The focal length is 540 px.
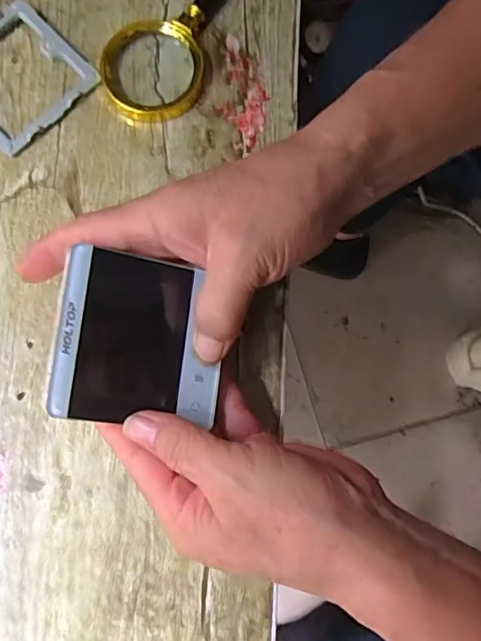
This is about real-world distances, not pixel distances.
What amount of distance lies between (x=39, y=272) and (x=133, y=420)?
3.78 inches

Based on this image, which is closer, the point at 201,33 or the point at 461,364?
the point at 201,33

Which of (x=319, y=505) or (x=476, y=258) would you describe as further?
(x=476, y=258)

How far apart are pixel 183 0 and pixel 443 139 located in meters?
0.224

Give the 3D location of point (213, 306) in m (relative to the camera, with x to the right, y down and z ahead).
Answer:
(-0.013, -0.006, 0.257)

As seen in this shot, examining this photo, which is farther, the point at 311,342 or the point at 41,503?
the point at 311,342

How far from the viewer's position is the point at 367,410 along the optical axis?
0.787m

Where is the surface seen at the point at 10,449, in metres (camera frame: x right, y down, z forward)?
(-0.140, 0.079, 0.322)

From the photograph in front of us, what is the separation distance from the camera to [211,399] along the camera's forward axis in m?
0.289

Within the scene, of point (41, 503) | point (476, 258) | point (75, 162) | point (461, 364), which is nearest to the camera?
point (41, 503)

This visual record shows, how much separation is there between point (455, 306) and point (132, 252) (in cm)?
70.7

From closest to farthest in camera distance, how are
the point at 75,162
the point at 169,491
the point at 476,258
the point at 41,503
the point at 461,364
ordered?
the point at 169,491, the point at 41,503, the point at 75,162, the point at 461,364, the point at 476,258

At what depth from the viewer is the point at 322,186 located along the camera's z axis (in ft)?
0.853

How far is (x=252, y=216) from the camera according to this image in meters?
0.250

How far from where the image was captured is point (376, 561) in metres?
0.221

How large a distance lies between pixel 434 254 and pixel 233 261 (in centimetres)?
70.6

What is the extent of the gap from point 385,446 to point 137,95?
626 mm

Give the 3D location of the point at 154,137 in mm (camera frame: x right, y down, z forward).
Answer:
(-59, -124, 378)

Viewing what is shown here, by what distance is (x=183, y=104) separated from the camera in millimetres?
379

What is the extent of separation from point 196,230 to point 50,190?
0.499ft

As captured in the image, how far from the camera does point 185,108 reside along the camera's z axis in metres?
0.379

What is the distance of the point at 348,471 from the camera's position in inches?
10.13

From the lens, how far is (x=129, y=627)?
30.1 centimetres
